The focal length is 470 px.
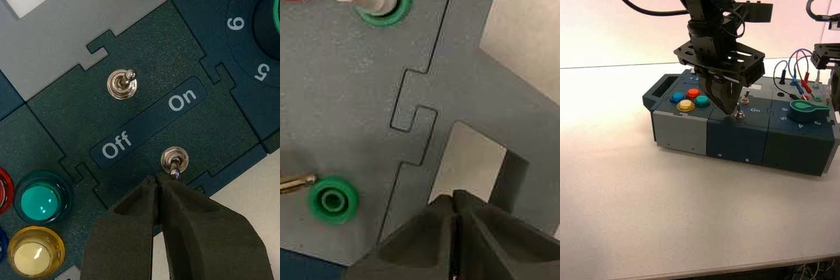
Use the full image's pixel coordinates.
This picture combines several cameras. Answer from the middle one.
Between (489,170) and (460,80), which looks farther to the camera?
(489,170)

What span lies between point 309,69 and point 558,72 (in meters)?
0.12

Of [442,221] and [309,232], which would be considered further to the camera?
[309,232]

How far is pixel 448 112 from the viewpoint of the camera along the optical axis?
123mm

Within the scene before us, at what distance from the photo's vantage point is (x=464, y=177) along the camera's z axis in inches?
8.33

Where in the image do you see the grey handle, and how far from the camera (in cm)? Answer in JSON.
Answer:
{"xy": [533, 138], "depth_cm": 12.4}

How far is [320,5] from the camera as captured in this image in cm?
11.5

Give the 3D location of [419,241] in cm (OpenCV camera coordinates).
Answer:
(0.0, 2.1, 9.8)

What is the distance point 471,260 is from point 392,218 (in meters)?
0.03

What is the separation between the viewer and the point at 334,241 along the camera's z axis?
0.14 metres

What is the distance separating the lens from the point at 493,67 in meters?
0.12

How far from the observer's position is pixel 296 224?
0.14 meters

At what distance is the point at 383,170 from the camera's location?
13.0cm

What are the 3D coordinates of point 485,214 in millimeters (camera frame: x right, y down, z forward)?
(16, 19, 118)

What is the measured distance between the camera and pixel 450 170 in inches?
8.24

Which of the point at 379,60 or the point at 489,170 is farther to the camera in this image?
the point at 489,170

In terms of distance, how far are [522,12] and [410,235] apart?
5.07 inches
